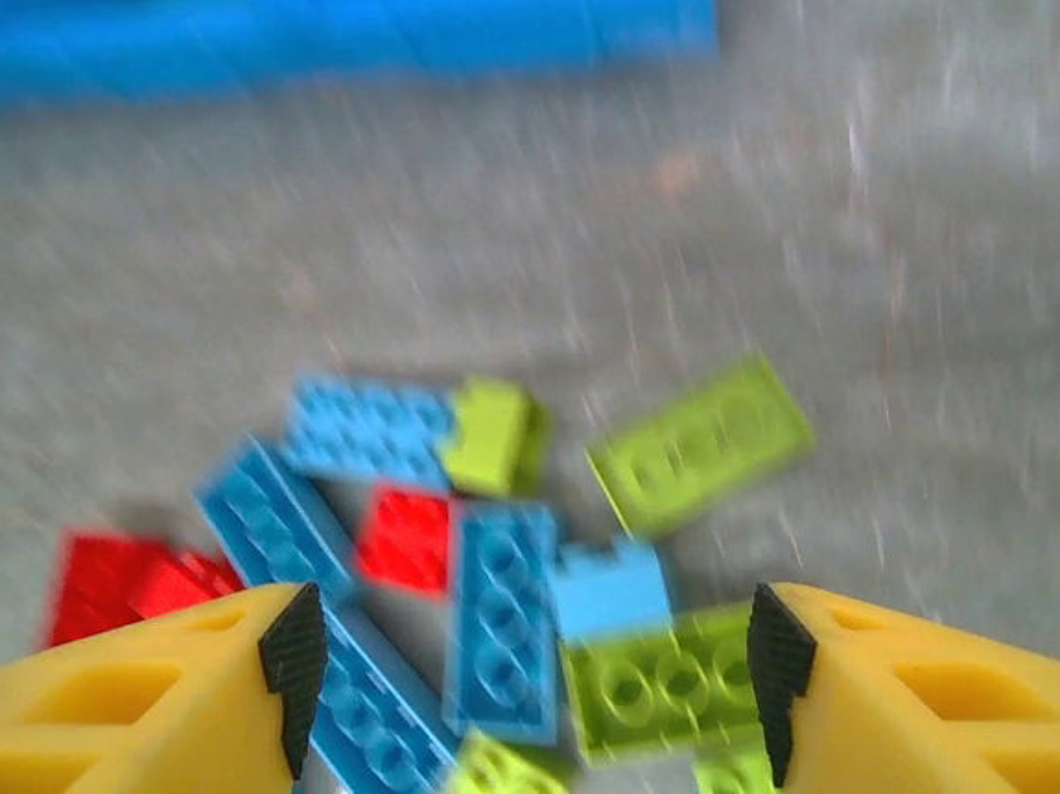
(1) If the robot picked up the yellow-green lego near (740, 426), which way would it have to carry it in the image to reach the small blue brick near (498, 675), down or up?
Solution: down
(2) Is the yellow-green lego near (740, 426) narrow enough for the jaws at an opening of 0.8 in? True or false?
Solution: False
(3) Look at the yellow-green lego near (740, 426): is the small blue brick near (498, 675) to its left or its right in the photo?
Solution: left
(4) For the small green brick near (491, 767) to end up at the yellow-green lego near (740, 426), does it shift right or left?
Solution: right
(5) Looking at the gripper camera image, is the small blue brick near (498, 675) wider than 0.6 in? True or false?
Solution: True
